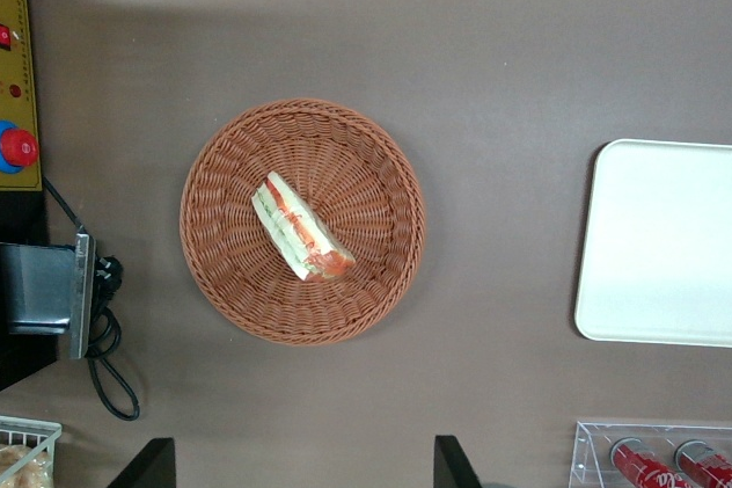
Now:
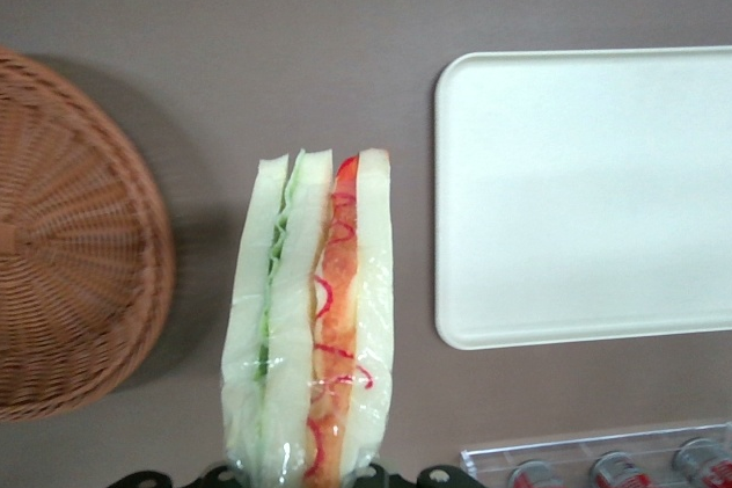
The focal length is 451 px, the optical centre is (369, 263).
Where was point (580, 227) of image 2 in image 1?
[683, 261]
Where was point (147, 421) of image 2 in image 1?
[358, 366]
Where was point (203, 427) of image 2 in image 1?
[396, 375]
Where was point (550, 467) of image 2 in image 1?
[644, 444]
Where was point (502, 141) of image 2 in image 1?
[634, 197]
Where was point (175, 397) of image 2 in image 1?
[382, 350]
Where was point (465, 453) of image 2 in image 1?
[579, 423]
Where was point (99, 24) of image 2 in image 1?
[391, 100]
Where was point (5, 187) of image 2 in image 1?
[317, 192]
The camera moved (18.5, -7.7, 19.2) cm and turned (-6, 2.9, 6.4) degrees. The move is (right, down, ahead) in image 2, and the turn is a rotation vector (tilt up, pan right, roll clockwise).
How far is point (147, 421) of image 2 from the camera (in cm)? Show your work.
Match in image 1: (358, 366)
Lens distortion: small
Corrected for the turn = (358, 366) rotated by (6, -2.9, -6.4) degrees = (344, 319)
Parallax in x = 344 - 147 = 197 px
Pixels from centre = 344 - 369 = -25 px
Depth = (focal length * move right - pixels from centre * move ahead) / parallax = (451 * 18.5 - (-25) * 19.2) / 197 = (8343.5 - (-480)) / 197 = 8823.5 / 197 = 44.8 cm
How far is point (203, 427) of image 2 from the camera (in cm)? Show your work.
Match in image 1: (396, 375)
Lens distortion: small
Corrected for the turn = (396, 375) rotated by (6, -2.9, -6.4) degrees = (382, 324)
Parallax in x = 382 - 203 = 179 px
Pixels from centre = 382 - 369 = 13 px
Depth = (focal length * move right - pixels from centre * move ahead) / parallax = (451 * 18.5 - 13 * 19.2) / 179 = (8343.5 - 249.6) / 179 = 8093.9 / 179 = 45.2 cm
